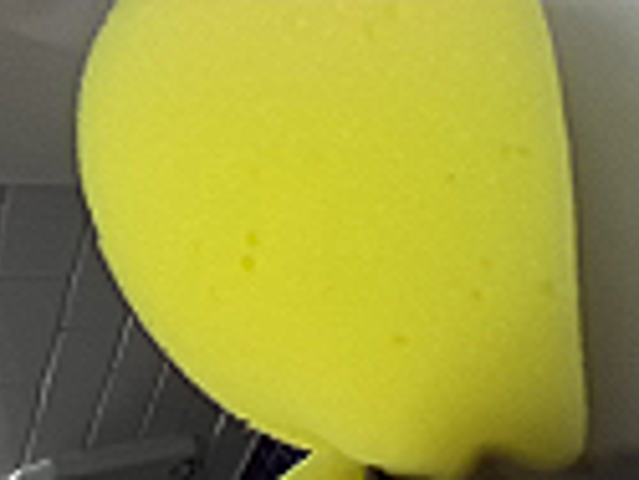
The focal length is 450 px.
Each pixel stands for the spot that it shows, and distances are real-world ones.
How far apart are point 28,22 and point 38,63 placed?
0.82 inches

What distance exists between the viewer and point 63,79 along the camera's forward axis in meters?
0.266

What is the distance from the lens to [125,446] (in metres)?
0.742

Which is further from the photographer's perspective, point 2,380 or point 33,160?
point 2,380

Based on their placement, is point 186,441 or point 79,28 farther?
point 186,441

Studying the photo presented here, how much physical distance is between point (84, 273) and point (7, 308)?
0.084 m

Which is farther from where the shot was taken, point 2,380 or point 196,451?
point 196,451

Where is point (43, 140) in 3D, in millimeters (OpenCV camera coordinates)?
(-169, -61, 286)

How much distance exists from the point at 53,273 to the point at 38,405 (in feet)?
0.681

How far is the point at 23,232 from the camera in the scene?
0.497 m

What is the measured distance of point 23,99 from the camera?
0.266 meters

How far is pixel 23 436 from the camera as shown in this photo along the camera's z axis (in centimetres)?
62.3

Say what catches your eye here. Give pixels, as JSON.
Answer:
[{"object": "sponge", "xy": [329, 232]}]

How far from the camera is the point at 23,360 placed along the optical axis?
0.569 m

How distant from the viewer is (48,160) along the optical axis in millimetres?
299

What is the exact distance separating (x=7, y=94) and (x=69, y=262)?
32.4cm

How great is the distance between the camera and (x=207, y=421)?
0.835 metres

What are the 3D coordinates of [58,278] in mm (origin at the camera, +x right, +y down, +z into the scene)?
(-303, 45, 544)
